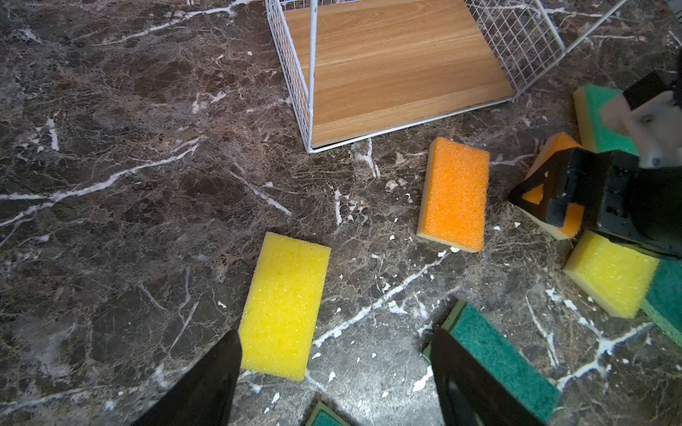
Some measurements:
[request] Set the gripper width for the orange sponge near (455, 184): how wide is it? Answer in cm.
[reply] 7.4
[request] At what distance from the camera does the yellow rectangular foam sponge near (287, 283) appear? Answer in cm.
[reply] 23.2
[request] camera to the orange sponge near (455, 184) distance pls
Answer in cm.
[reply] 27.9
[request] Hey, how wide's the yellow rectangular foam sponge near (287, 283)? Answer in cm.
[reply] 6.7
